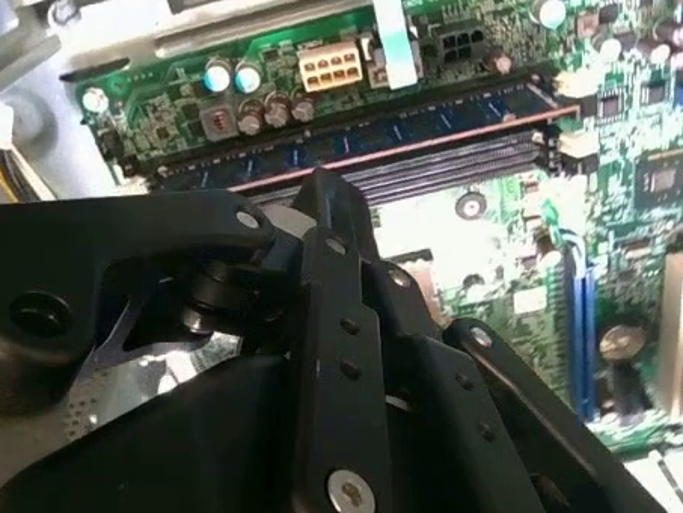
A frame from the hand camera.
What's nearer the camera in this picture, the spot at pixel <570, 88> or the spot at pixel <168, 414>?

The spot at pixel <168, 414>.

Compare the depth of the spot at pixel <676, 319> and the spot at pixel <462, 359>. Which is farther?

The spot at pixel <676, 319>.

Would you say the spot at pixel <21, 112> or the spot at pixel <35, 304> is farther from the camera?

The spot at pixel <21, 112>.

